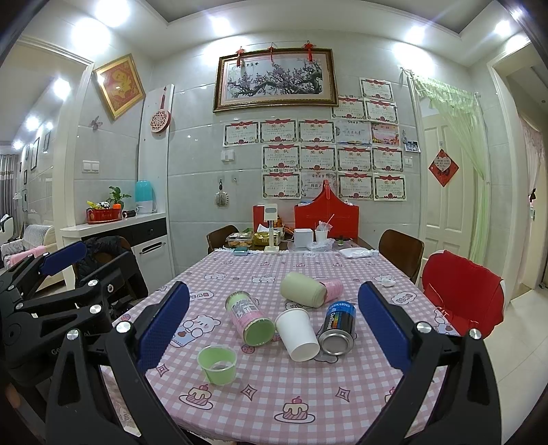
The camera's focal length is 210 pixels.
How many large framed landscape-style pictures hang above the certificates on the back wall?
Just one
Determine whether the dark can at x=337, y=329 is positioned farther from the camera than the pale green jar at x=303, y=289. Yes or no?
No.
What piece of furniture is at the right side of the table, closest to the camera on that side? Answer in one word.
Chair
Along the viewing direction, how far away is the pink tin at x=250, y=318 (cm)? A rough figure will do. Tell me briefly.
Along the camera's viewing axis, the pink tin at x=250, y=318 is 36 cm out.
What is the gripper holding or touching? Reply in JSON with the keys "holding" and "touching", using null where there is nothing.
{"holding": null, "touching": null}
